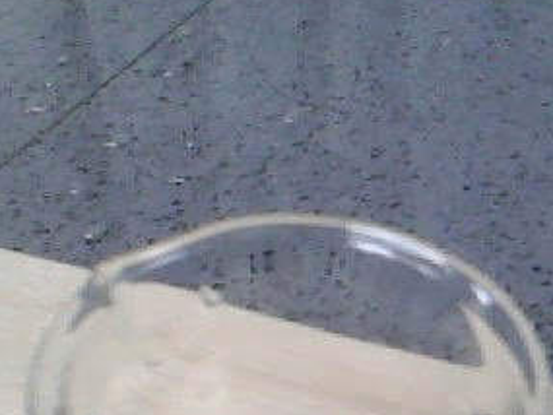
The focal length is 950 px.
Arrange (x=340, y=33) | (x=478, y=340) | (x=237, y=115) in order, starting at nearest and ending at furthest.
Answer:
(x=478, y=340) < (x=237, y=115) < (x=340, y=33)

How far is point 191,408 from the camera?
4.58 inches

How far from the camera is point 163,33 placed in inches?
13.82

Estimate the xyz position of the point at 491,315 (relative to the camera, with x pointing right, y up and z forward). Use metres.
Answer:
(0.023, -0.011, 0.099)

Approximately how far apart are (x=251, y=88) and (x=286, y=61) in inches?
0.87

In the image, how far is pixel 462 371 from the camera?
10.3 centimetres

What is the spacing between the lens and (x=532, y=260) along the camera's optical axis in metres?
0.223

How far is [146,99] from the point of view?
309 mm

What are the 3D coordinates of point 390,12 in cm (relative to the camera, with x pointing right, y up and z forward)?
(4.2, 7.1, 34.9)

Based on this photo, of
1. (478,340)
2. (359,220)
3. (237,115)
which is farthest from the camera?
(237,115)

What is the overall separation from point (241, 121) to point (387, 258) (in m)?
0.190

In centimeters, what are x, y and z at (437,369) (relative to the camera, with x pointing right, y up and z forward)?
(1.8, -1.8, 10.7)

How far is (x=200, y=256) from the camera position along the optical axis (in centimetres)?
11.0

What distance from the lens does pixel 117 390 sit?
10.8cm

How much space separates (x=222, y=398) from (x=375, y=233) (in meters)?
0.030

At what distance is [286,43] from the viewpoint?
1.097ft

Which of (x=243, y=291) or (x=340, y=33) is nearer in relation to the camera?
(x=243, y=291)

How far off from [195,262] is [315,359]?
21mm

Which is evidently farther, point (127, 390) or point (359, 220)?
point (359, 220)

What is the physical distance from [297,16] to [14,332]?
198 mm

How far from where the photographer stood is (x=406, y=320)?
0.108 metres

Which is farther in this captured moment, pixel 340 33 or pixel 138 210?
pixel 340 33

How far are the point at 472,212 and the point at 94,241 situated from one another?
0.097 metres
